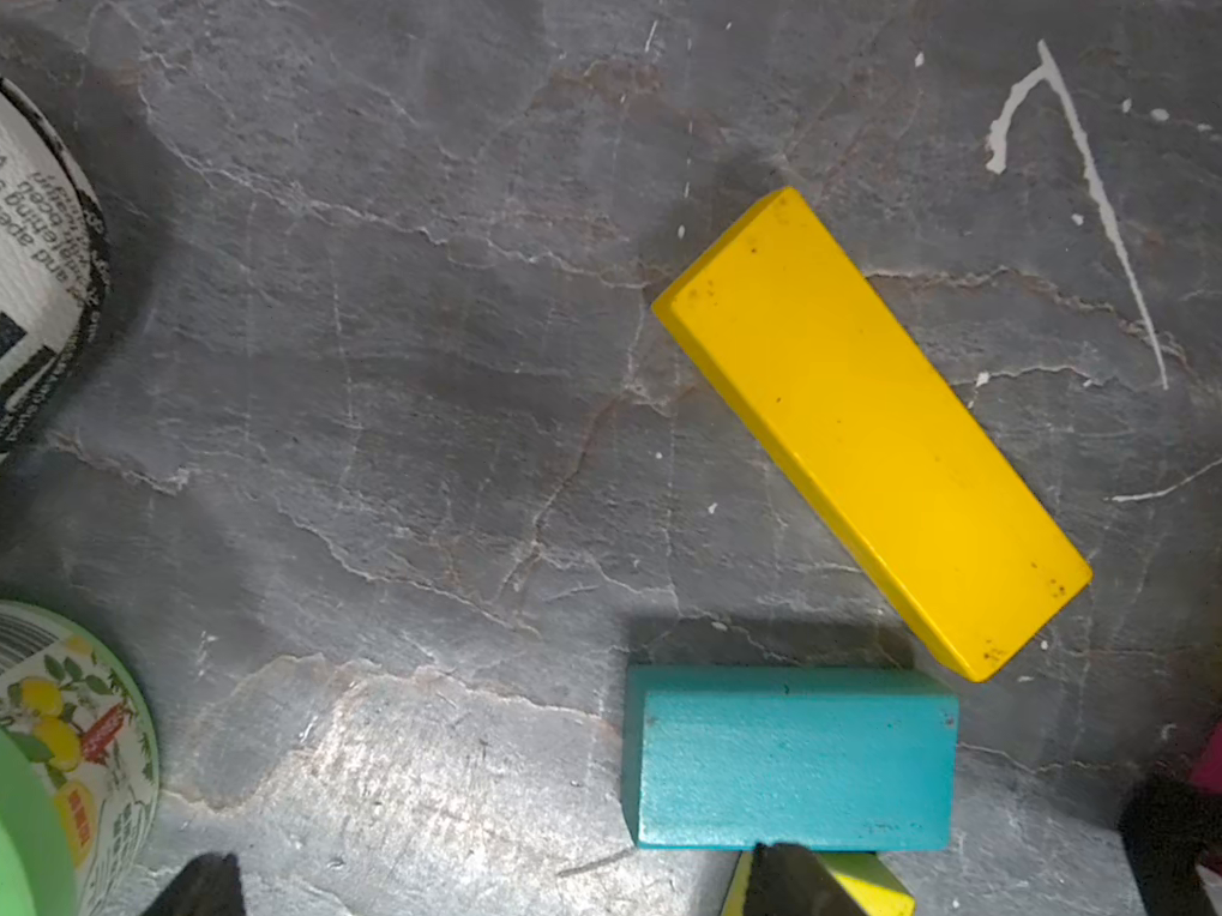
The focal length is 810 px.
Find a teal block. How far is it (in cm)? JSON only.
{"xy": [759, 754], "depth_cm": 15.0}
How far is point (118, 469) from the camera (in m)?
0.15
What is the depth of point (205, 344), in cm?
15.4
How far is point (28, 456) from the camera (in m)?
0.15
